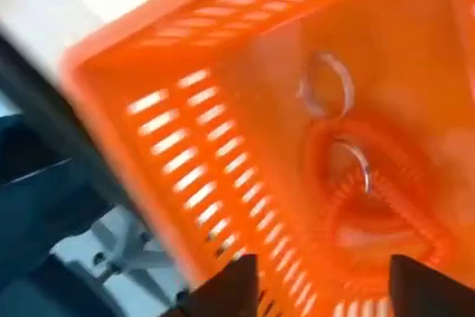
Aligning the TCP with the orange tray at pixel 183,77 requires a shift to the left.
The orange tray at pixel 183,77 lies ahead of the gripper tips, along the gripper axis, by 4.7 cm.
